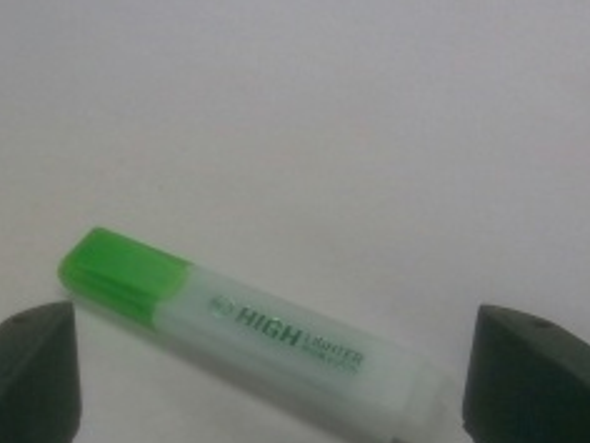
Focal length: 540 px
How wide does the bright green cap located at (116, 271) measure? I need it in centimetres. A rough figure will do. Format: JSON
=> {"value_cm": 2}
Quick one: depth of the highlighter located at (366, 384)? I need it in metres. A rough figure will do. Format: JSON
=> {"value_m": 0.14}
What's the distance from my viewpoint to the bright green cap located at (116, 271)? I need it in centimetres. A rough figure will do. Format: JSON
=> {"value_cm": 17}
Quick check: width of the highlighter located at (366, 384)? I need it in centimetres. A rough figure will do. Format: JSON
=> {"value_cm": 2}
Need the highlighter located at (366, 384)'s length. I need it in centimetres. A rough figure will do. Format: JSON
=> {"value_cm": 12}
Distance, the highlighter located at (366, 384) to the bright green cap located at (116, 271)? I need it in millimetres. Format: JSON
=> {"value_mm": 80}
